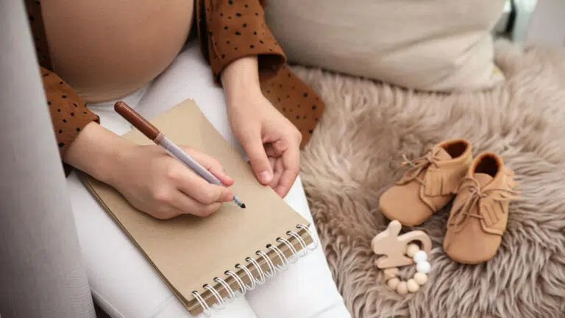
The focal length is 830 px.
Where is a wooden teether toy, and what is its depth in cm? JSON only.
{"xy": [402, 257], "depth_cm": 84.5}
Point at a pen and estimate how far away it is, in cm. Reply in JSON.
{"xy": [167, 144], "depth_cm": 69.1}
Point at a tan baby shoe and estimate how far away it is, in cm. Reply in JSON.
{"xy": [480, 211], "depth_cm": 84.6}
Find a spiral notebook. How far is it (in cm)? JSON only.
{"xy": [214, 236], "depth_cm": 71.9}
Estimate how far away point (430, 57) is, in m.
0.966
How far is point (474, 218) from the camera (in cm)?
85.2
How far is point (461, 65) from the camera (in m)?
0.979
